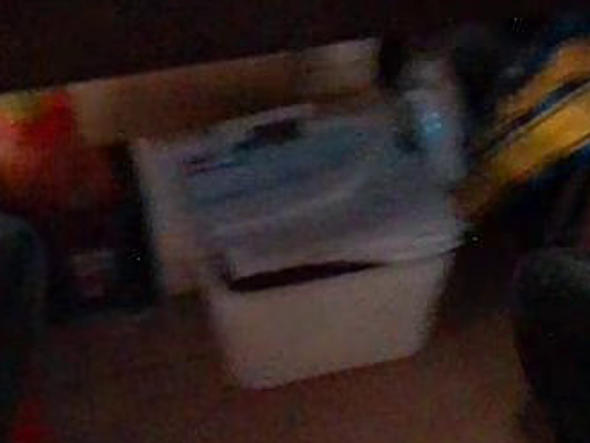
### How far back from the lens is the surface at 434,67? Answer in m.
1.163m

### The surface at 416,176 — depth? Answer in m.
0.991m

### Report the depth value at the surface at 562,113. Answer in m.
0.957m

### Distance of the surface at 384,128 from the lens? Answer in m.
1.055m

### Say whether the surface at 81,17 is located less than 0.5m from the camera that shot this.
yes

